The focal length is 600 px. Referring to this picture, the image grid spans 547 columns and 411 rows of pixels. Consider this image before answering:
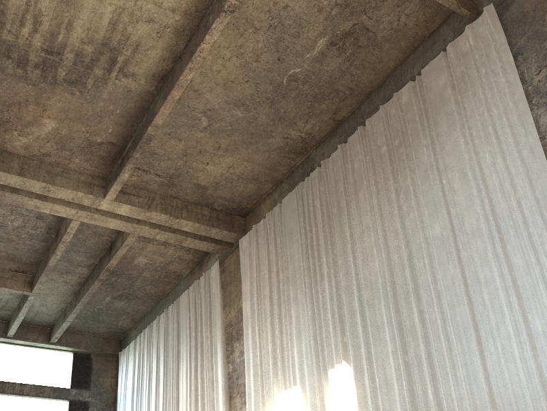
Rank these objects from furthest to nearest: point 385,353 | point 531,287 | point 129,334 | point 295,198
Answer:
point 129,334 > point 295,198 > point 385,353 > point 531,287

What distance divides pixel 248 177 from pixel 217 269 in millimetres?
2911

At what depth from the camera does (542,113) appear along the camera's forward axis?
8.37 metres

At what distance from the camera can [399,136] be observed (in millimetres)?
10550

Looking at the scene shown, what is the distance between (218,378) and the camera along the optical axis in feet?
45.6

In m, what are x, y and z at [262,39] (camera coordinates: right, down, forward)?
(-0.20, -2.80, 10.62)

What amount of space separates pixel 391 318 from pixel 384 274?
797mm

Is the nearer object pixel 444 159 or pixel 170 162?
pixel 444 159

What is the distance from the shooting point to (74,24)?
10.1m

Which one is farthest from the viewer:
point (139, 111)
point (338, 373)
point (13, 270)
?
point (13, 270)

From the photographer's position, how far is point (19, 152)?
12.5 meters

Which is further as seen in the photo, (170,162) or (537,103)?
(170,162)

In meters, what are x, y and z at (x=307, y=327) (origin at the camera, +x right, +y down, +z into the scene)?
(0.66, 2.33, 11.30)

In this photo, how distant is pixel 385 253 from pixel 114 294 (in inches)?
432

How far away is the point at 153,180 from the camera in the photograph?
537 inches

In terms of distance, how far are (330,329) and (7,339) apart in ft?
43.5

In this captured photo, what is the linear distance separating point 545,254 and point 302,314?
5176mm

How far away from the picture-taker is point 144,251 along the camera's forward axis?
16.2 m

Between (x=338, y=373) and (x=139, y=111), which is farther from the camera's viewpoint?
(x=139, y=111)

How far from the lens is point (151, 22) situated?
400 inches

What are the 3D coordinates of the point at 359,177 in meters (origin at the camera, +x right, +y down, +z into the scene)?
(1.57, -0.49, 11.21)

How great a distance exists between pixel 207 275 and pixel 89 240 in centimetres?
323

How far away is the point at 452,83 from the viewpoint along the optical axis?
9816 mm
